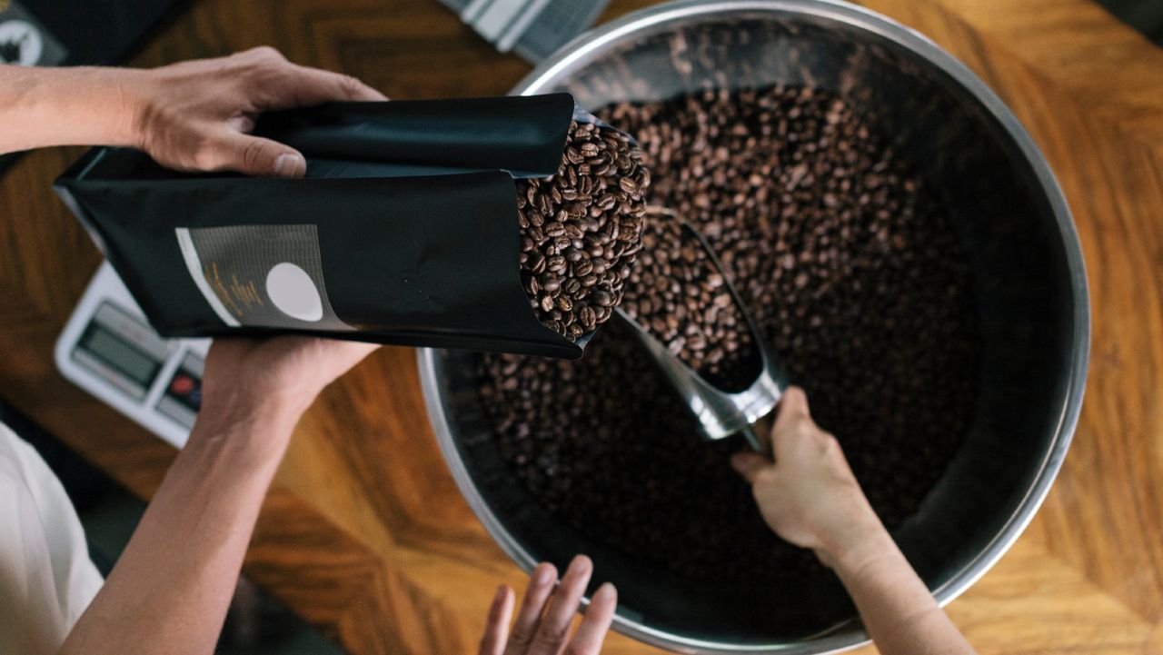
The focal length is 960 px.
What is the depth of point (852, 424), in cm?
73.5
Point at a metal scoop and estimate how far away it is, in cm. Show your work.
Position in the image: (702, 391)
Opposite edges: (651, 210), (756, 449)
Size in the image = √((756 − 651)² + (449 − 210)²) = 261 px
True size ≈ 18.4 cm
Distance = focal length × true size / size in the image = 960 × 18.4 / 261 = 67.7 cm
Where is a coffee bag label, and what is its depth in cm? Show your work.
Position in the image: (261, 276)
Opposite edges: (179, 243), (352, 327)
Size in the image = √((352 − 179)² + (327 − 243)²) = 192 px
True size ≈ 10.8 cm
Distance = focal length × true size / size in the image = 960 × 10.8 / 192 = 54.0 cm
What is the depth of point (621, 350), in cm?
73.2
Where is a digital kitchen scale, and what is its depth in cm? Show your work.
Position in the image: (132, 360)
Opposite edges: (78, 303), (192, 425)
Size in the image = √((192 − 78)² + (425 − 303)²) = 167 px
True size ≈ 13.1 cm
Distance = focal length × true size / size in the image = 960 × 13.1 / 167 = 75.3 cm
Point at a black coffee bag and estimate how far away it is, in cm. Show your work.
Position in the image: (344, 229)
Opposite edges: (98, 243), (623, 197)
Size in the image = √((623 − 98)² + (243 − 197)²) = 527 px
True size ≈ 29.0 cm
Distance = focal length × true size / size in the image = 960 × 29.0 / 527 = 52.8 cm
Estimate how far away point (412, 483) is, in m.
0.751
